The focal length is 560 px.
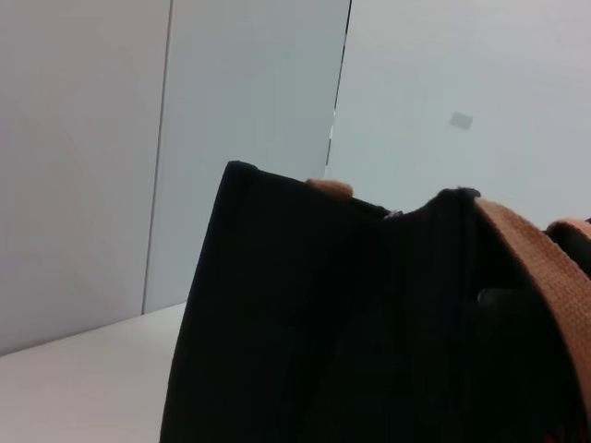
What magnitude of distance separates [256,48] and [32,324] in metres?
0.40

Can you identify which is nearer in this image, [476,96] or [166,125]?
[166,125]

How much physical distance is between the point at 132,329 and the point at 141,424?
17.5 cm

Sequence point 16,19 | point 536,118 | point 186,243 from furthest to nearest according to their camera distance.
point 536,118
point 186,243
point 16,19

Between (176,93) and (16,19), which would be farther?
(176,93)

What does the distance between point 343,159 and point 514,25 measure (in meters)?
0.31

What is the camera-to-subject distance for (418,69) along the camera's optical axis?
2.834ft

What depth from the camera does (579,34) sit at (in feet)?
2.54

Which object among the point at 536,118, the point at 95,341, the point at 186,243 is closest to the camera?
the point at 95,341

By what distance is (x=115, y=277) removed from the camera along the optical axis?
550 mm

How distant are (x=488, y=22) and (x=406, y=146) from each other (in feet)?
0.68

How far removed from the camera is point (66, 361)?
0.47 meters

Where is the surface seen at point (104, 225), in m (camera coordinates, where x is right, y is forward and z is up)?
(-0.171, 0.523, -0.001)

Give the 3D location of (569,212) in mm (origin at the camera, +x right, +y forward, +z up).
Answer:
(393, 798, 16)

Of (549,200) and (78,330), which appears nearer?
(78,330)

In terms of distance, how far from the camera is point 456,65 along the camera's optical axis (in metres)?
0.84

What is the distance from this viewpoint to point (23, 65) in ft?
1.38

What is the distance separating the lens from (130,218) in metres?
0.55

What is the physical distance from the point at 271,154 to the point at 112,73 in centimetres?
30.7

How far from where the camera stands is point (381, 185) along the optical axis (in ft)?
2.98

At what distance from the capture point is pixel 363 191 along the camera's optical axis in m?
0.92

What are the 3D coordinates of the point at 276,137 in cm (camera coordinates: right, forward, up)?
(-1.8, 77.2, 12.0)

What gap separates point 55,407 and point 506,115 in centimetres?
70.1
